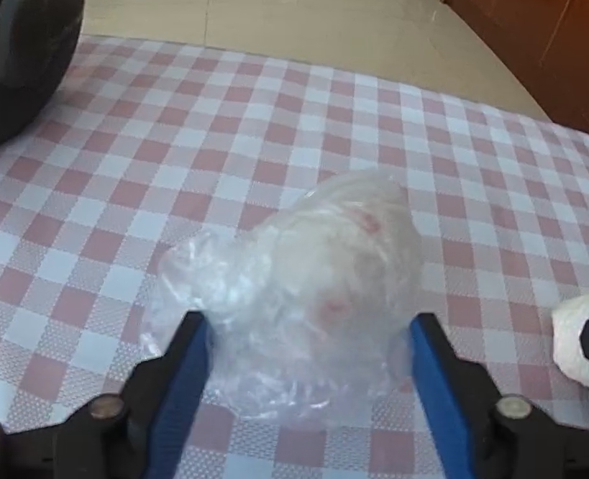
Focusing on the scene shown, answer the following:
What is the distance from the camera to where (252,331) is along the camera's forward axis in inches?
4.42

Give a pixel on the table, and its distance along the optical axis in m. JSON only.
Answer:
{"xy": [572, 181], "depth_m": 0.229}

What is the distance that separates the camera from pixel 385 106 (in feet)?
0.815

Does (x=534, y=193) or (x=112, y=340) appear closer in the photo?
(x=112, y=340)

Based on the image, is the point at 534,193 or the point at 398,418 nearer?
the point at 398,418

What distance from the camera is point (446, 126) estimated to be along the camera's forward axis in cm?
24.6

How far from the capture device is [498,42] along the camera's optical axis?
1.409 metres

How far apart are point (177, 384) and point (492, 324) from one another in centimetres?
12.7

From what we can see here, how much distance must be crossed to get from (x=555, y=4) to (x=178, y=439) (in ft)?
4.963

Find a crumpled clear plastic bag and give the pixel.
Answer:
(313,289)

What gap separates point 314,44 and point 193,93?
46.08 inches

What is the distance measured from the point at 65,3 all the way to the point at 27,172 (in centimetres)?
8.2

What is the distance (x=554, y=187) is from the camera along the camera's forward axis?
0.731 ft

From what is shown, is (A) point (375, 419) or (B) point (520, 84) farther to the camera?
(B) point (520, 84)

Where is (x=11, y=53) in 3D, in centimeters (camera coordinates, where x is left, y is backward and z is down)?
(11.5, -13.8, -7.2)

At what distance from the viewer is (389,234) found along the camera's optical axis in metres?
0.120

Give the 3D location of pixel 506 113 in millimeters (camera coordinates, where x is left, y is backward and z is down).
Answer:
(-145, -266, -84)

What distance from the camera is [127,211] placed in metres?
0.175

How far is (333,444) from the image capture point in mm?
127
